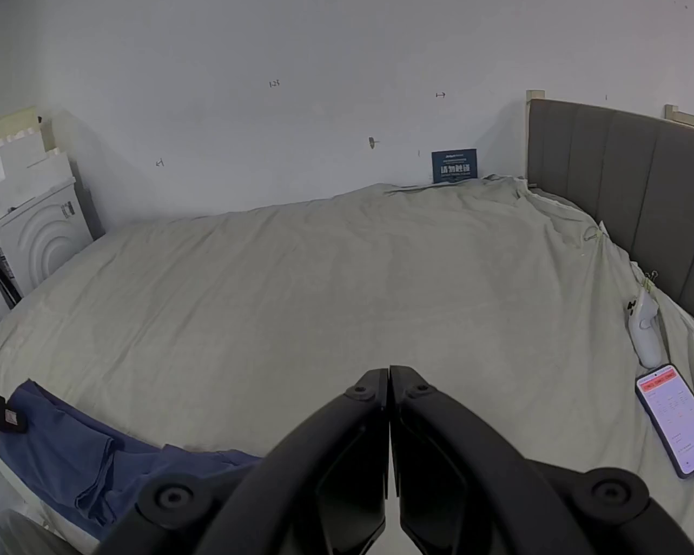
In this image, which is closer: the spot at [296, 205] or the spot at [170, 422]? Use a full sentence. -> Comparing the spot at [296, 205] with the spot at [170, 422], the nearer to the camera is the spot at [170, 422].
Let me check the distance from the spot at [630, 226] to the spot at [268, 341]. Report lengths in centimetres. Use a full sentence. -> The estimated distance from the spot at [268, 341] to the spot at [630, 226] is 71.6 centimetres.
Guess how far the spot at [630, 226] is from the lens. Report lengths in centimetres. Use a full sentence. -> From where the picture was taken, the spot at [630, 226] is about 41.7 centimetres away.
What's the camera depth reading for the spot at [268, 341] (centimetres)? Use a full sentence. -> The picture puts the spot at [268, 341] at a depth of 51.6 centimetres.
What's the distance between the spot at [296, 205] and the spot at [367, 387] (centimetres)? Use a full sentence. -> The estimated distance from the spot at [367, 387] to the spot at [296, 205] is 107.1 centimetres.
10 centimetres: is the spot at [608, 397] farther than that from the camera? (Y/N) -> Y
Which is closer: the spot at [367, 387], the spot at [401, 96]? Use a full sentence. -> Comparing the spot at [367, 387] and the spot at [401, 96], the smaller distance from the camera belongs to the spot at [367, 387].
